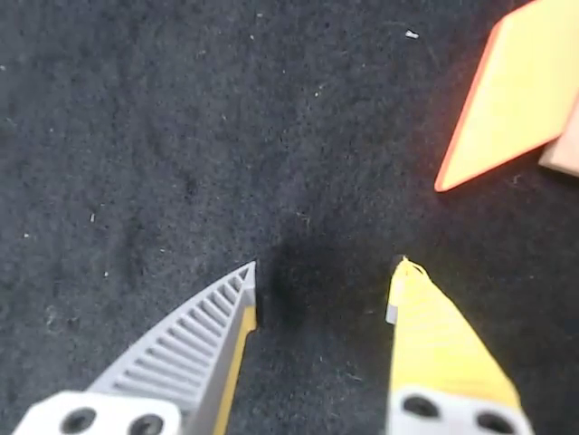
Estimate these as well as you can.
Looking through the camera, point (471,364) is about 0.08 m away.
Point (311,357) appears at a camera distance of 0.13 m.
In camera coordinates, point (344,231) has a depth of 0.12 m.
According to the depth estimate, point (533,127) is 0.11 m from the camera.
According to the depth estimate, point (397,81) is 0.12 m from the camera.
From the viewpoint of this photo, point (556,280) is 0.12 m away.
